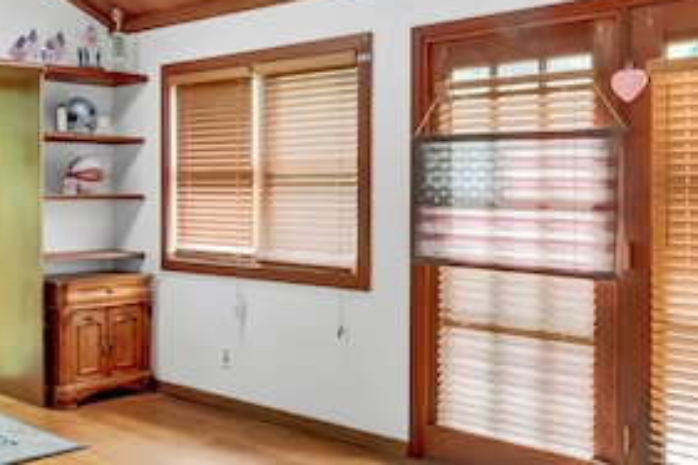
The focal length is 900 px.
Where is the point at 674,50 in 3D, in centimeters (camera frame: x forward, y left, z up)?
(408, -132, 75)

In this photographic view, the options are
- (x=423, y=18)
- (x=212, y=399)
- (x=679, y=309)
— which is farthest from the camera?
(x=212, y=399)

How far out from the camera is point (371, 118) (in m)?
5.01

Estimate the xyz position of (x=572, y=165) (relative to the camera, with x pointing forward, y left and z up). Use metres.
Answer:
(4.33, -0.99, 0.30)

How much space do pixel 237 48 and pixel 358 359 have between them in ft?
6.79

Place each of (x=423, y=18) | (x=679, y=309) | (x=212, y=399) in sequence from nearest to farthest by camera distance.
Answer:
(x=679, y=309)
(x=423, y=18)
(x=212, y=399)

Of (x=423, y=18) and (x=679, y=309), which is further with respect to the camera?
(x=423, y=18)

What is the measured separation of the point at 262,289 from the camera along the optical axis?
5.52m

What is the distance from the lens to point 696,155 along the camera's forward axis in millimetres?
4014

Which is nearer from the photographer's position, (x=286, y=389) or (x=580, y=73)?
(x=580, y=73)

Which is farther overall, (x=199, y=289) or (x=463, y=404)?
(x=199, y=289)

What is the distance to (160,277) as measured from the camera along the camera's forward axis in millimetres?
6097

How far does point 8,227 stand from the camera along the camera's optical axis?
18.8 ft

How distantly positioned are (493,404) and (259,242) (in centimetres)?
177

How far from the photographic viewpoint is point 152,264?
615 cm

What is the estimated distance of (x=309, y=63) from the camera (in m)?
5.29

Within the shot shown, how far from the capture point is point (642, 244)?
13.7 feet

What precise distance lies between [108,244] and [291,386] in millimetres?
1970

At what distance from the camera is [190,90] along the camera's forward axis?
598 centimetres

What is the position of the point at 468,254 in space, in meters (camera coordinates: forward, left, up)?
(4.66, -0.57, -0.12)

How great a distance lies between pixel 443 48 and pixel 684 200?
1419mm

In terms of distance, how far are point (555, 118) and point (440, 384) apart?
1.45 metres

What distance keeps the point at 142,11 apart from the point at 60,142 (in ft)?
3.49
